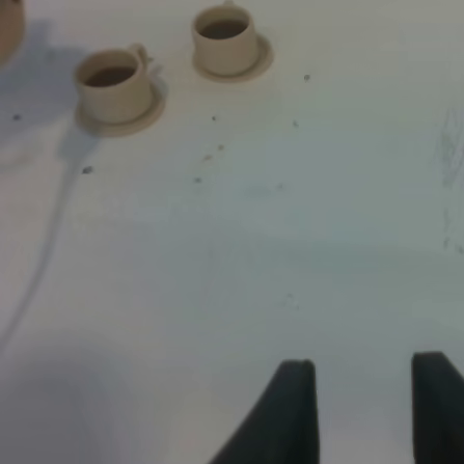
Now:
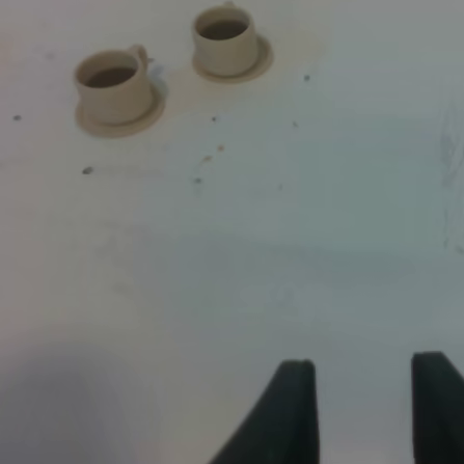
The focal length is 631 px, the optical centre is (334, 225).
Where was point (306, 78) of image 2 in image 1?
[306, 77]
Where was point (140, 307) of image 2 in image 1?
[140, 307]
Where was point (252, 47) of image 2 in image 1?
[252, 46]
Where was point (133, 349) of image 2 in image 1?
[133, 348]
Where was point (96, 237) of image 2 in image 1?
[96, 236]
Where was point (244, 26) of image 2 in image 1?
[244, 25]
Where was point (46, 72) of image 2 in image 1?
[46, 71]
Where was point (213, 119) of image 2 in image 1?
[213, 119]
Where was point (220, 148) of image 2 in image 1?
[220, 148]
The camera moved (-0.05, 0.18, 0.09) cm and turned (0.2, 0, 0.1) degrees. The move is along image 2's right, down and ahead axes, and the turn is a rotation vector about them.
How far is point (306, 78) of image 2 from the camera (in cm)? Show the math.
Same point in image 1: (306, 77)
Lens distortion: small
Without the rotation = (306, 77) rotated by (-0.2, 0, -0.1) degrees = (306, 79)
Parallax in y = 79 - 78 = 1 px, too small to triangulate
Depth by eye ≈ 57.5 cm
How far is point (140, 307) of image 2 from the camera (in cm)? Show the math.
Same point in image 1: (140, 307)
Lens distortion: small
Without the rotation = (140, 307) rotated by (-0.2, 0, -0.1) degrees = (140, 310)
Parallax in y = 310 - 307 = 3 px, too small to triangulate
Depth by eye ≈ 42.8 cm
